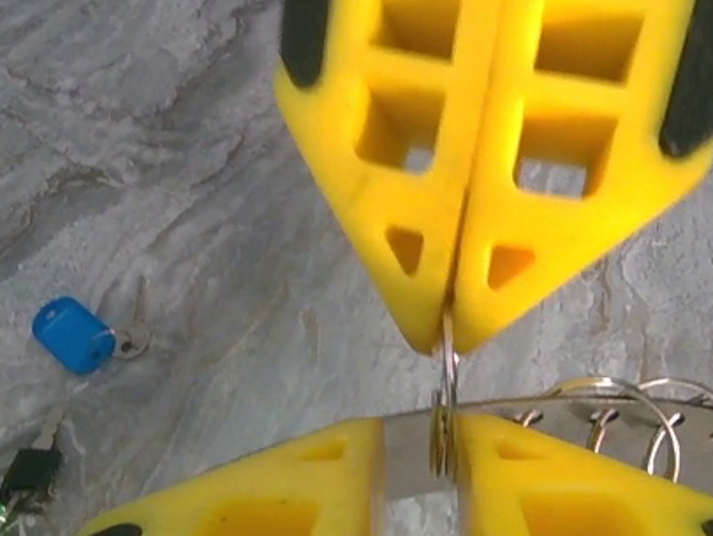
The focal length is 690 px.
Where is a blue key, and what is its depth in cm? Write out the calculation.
Pixel: (73, 335)
Edge pixels: (54, 354), (93, 315)
Apparent size = sqrt((93 - 54)**2 + (354 - 315)**2) = 55 px
Physical size ~ 2.2 cm
Depth = focal length * physical size / apparent size = 690 * 2.2 / 55 = 27.6 cm
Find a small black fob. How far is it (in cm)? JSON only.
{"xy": [30, 478], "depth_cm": 25.3}
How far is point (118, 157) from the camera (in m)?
0.374
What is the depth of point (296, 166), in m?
0.349
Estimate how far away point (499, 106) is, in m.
0.076
